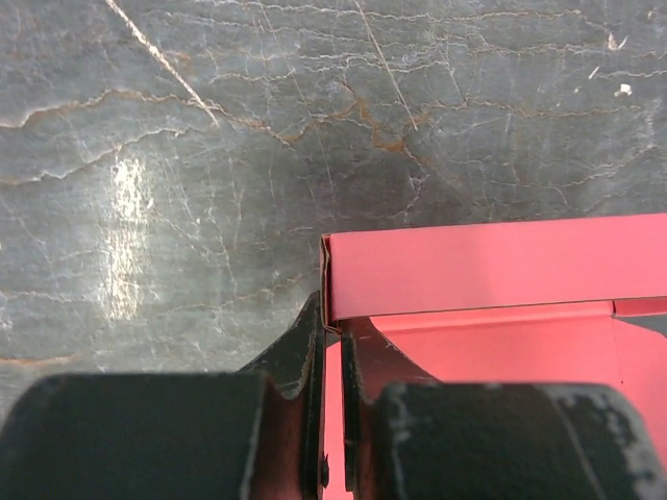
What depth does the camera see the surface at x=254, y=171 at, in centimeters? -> About 17.5 cm.
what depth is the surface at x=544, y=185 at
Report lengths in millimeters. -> About 214 mm.
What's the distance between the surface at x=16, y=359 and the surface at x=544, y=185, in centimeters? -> About 25.8 cm.
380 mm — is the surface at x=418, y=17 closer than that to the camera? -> Yes.
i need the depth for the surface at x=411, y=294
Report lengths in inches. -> About 4.0 in.
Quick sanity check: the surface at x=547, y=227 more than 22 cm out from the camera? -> No.
